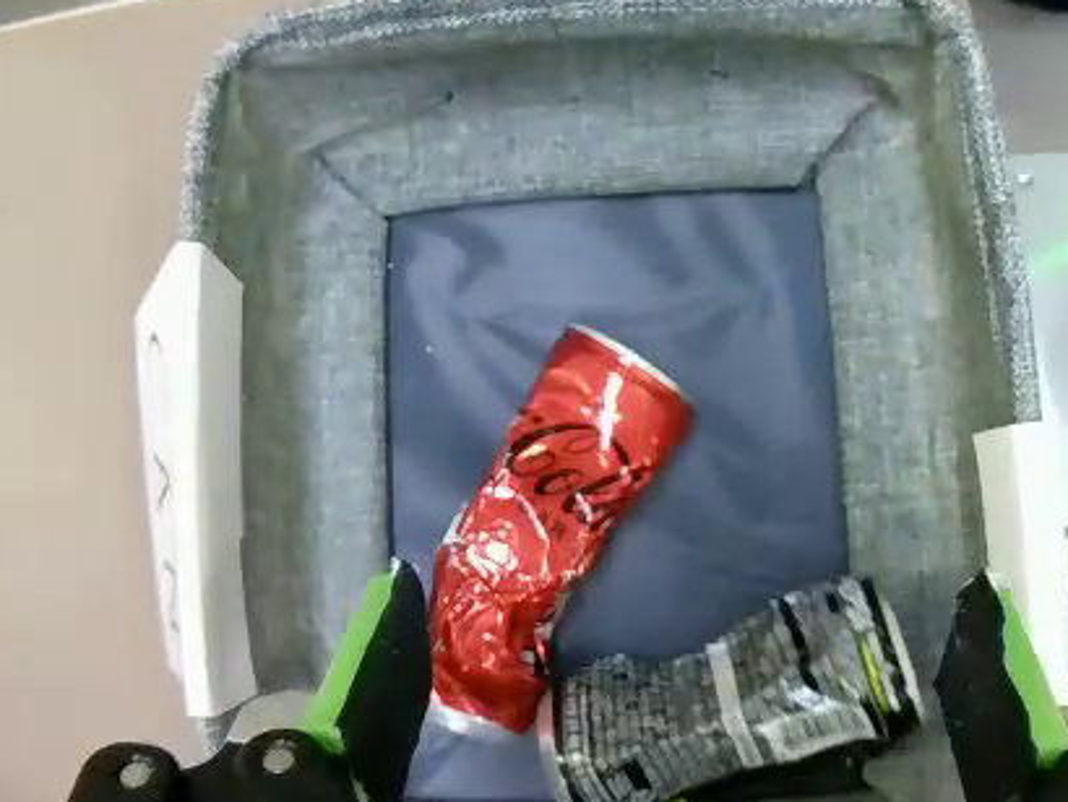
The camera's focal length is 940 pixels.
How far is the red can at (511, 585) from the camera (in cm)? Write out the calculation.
Real size ≈ 12.2 cm
Opposite edges: (446, 710), (633, 356)
Apparent size = √((633 - 446)² + (710 - 356)²) = 400 px
Depth = focal length · real size / apparent size = 940 · 12.2 / 400 = 28.7 cm
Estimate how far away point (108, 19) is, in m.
0.366
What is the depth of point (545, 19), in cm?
25.8
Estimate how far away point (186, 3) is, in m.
0.365
